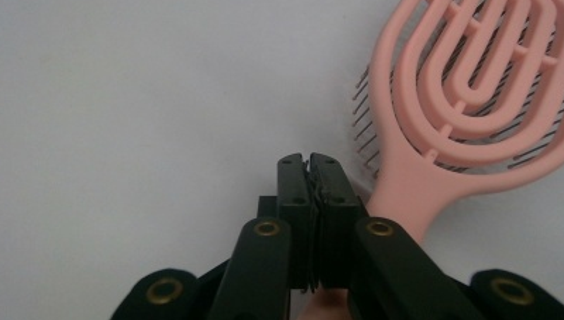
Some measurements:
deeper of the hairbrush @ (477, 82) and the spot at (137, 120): the spot at (137, 120)
